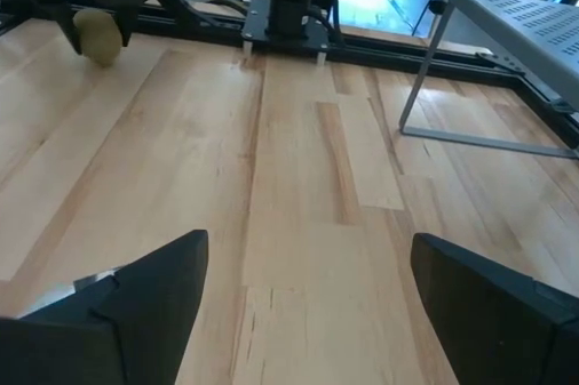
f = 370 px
1. If I wanted my jaws lined up with the brownish-green oval fruit near (100, 38), how far would I slide sideways, in cm? A rough figure will do. Return JSON. Count right as positive.
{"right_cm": -22}
2. From the hand camera, give the brownish-green oval fruit near (100, 38)'s vertical offset from the gripper centerline. Answer in cm. A rough figure will do. Return JSON. Positive means down.
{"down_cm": -6}
